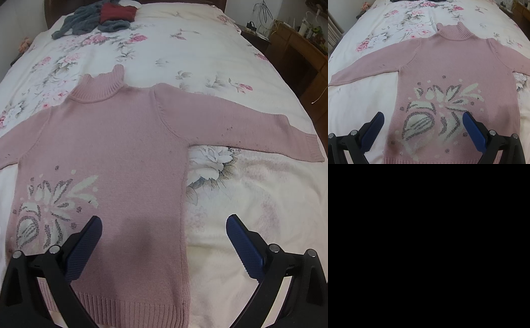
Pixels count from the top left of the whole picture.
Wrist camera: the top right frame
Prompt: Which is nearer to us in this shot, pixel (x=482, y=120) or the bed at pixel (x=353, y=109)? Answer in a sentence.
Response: In this photo, of pixel (x=482, y=120) and the bed at pixel (x=353, y=109), the one closer to the camera is pixel (x=482, y=120).

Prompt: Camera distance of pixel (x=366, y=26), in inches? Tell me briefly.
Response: Pixel (x=366, y=26) has a depth from the camera of 21.9 in.

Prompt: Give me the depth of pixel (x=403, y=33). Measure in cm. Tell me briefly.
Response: Measured from the camera, pixel (x=403, y=33) is 44.9 cm away.

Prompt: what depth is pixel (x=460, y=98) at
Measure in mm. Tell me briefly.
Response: The camera sees pixel (x=460, y=98) at a depth of 266 mm.

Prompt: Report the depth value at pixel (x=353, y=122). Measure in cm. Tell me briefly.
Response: The distance from the camera to pixel (x=353, y=122) is 24.2 cm.

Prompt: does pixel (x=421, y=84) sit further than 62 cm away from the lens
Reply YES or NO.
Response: NO

